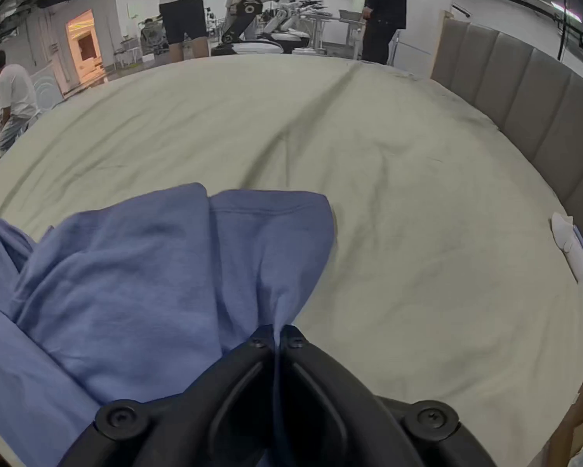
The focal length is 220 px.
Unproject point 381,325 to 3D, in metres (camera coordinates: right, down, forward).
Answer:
(0.055, 0.055, 0.119)

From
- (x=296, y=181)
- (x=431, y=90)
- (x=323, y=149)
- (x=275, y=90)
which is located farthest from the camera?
(x=431, y=90)

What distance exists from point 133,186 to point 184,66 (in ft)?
2.154

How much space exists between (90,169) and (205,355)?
0.898 feet

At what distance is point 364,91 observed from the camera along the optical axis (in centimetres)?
38.2

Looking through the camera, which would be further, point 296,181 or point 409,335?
point 296,181

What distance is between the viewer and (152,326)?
96mm

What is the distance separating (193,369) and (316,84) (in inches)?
18.81

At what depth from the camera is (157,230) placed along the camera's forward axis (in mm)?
123

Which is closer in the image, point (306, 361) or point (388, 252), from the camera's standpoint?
point (306, 361)

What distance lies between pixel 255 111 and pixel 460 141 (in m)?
0.357

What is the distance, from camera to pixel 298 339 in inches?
3.64

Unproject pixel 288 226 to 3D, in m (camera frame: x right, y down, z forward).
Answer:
(-0.002, -0.004, 0.136)

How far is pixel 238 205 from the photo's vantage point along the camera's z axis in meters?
0.140

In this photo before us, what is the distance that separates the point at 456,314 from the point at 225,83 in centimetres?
50.4

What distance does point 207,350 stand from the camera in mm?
95

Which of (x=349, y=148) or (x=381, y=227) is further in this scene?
(x=349, y=148)

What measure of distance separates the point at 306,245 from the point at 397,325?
7.6cm

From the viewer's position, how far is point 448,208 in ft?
0.614

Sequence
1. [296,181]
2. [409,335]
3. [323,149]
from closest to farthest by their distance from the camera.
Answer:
1. [409,335]
2. [296,181]
3. [323,149]

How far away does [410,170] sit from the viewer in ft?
0.716

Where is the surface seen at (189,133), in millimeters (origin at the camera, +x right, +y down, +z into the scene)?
(-123, -123, 234)

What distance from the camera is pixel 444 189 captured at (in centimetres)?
20.5
